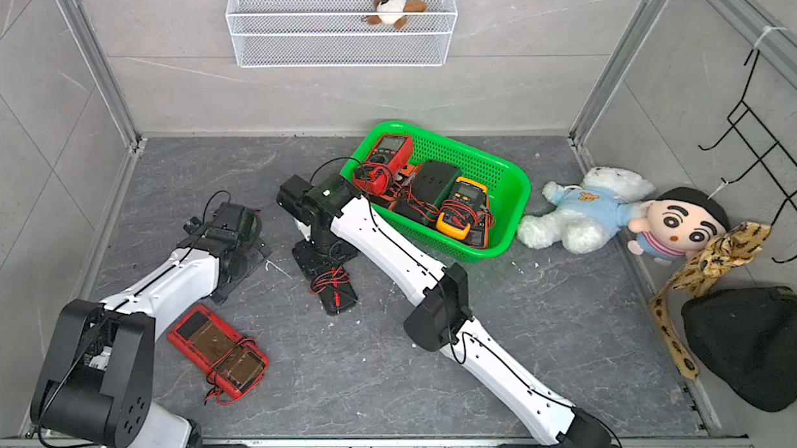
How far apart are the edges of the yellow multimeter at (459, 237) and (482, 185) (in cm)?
13.4
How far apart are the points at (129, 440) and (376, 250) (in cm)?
38.9
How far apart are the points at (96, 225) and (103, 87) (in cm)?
32.7
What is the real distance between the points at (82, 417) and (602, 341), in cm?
87.1
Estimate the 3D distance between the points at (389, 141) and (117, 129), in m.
0.701
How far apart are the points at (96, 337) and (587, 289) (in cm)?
90.5
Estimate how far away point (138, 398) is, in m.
0.463
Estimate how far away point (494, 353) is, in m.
0.698
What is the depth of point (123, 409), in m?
0.437
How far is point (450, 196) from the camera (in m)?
0.995
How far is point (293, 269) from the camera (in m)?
0.982
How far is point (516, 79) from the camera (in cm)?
113.7
